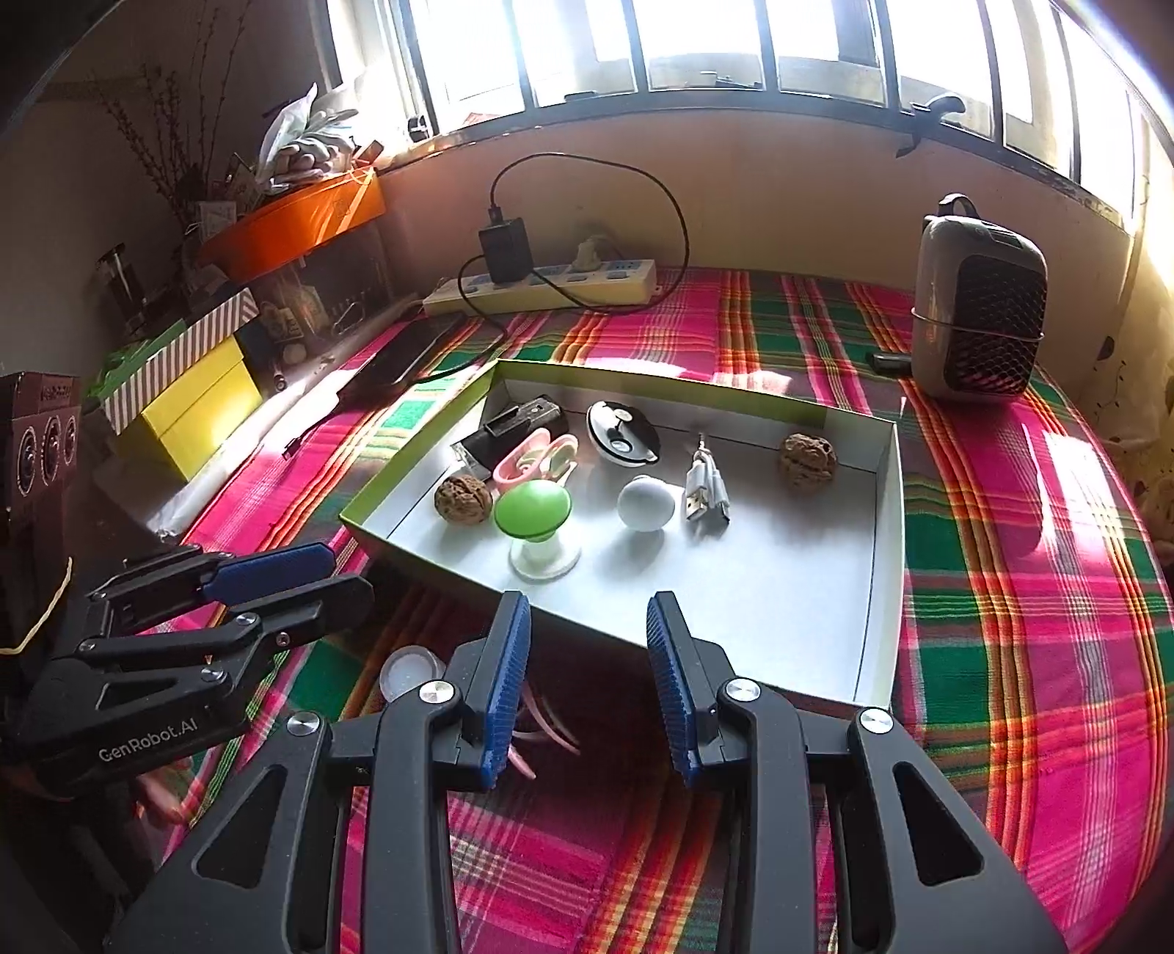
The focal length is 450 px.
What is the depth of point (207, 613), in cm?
21.4
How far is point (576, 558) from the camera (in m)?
0.20
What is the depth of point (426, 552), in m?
0.22
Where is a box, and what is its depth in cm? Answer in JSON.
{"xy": [797, 588], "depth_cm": 17.5}
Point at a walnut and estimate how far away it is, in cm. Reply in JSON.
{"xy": [462, 498], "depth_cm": 21.3}
